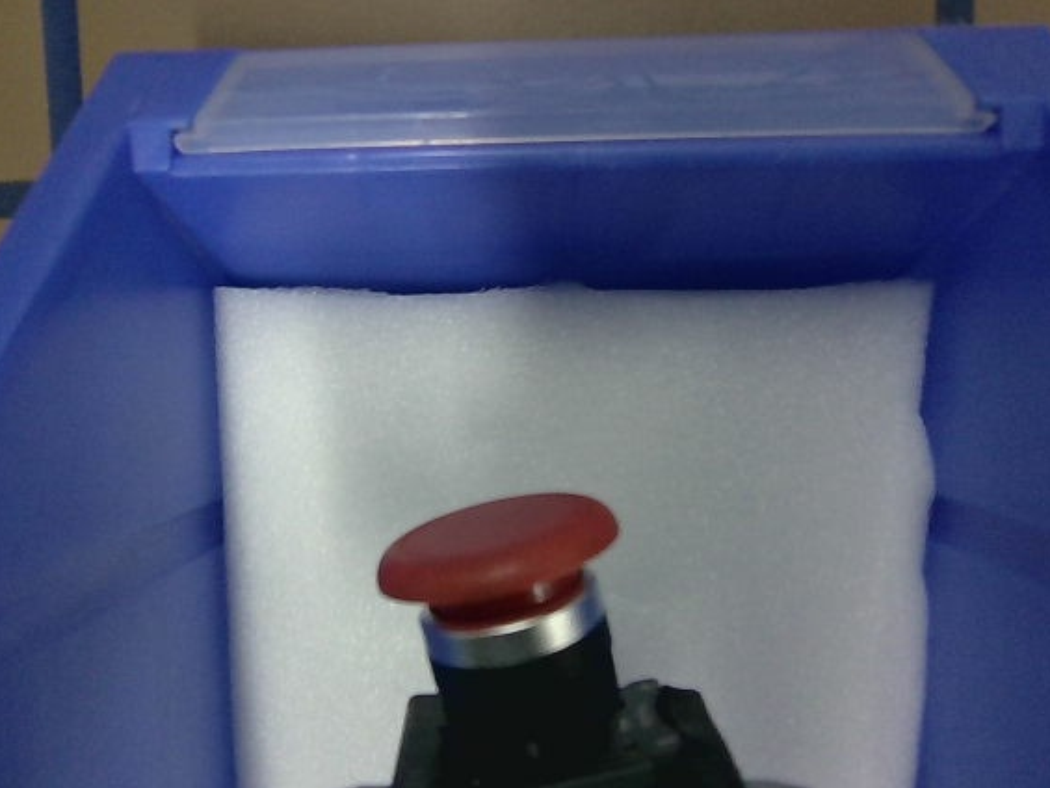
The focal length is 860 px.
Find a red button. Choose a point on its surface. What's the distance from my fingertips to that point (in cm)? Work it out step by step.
Where the fingertips would meet: at (566, 743), depth ≈ 16.0 cm
Red button: at (497, 562), depth ≈ 12.5 cm
Ahead = object depth - fingertip depth = 12.5 - 16.0 = -3.5 cm
Right of the fingertips ≈ -1.3 cm
Down from the fingertips ≈ -3.9 cm
Distance = √(ahead² + right² + down²) = √((-3.5)² + (-1.3)² + (-3.9)²) = 5.4 cm
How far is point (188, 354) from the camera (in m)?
0.20
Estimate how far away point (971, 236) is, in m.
0.19
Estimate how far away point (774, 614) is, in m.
0.21
